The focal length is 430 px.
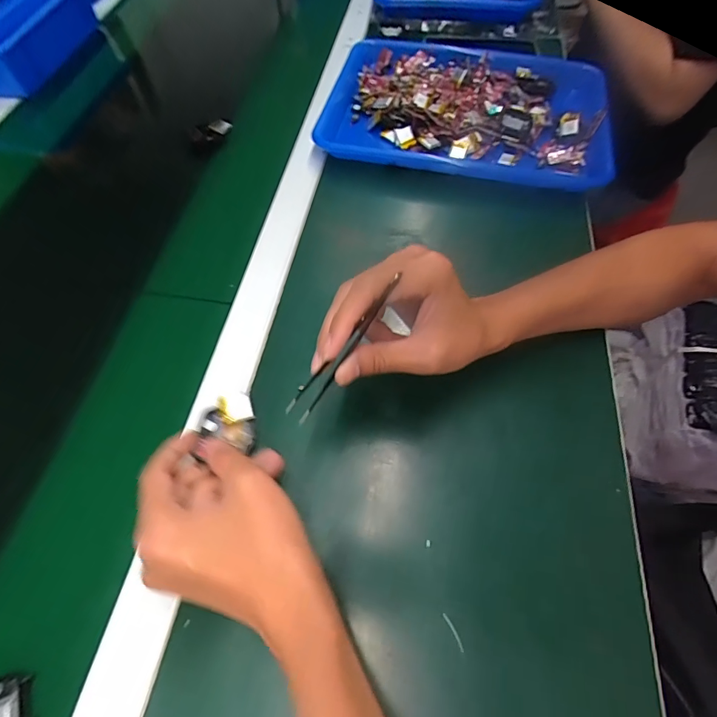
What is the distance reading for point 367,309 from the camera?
0.26 meters

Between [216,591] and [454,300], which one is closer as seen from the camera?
[216,591]

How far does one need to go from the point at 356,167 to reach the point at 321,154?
0.04 meters

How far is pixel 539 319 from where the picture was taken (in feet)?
1.08

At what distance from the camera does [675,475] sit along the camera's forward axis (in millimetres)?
707

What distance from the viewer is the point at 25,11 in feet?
1.93

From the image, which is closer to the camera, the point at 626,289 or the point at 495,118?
the point at 626,289

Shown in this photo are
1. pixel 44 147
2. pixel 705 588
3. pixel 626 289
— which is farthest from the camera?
pixel 44 147

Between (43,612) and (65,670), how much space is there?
4.5 cm

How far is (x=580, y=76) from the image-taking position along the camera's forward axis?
1.808 feet

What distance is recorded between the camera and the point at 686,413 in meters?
0.68

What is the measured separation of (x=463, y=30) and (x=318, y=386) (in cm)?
62.2

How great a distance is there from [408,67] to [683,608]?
0.66 metres

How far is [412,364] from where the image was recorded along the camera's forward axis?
0.28 metres

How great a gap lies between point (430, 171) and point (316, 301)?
0.641 ft

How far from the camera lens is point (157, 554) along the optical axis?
8.74 inches

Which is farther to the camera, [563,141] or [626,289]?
[563,141]

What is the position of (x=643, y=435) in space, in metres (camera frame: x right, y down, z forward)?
(0.516, 0.140, 0.770)

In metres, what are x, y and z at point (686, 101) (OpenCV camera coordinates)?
(0.464, -0.364, 0.602)

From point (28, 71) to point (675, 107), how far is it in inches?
35.34

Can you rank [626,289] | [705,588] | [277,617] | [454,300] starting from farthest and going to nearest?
[705,588] > [626,289] > [454,300] > [277,617]

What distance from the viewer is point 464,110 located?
1.660ft

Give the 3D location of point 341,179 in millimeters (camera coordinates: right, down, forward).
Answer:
(-20, -212, 502)
